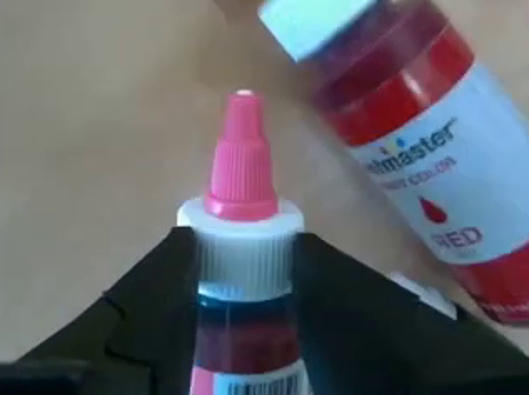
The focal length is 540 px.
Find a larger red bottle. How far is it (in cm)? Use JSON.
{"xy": [411, 100], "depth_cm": 11.0}
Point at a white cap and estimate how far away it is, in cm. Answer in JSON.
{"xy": [317, 2], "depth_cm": 11.1}
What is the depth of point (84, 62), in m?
0.140
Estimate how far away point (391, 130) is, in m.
0.112
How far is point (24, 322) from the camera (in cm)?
15.0
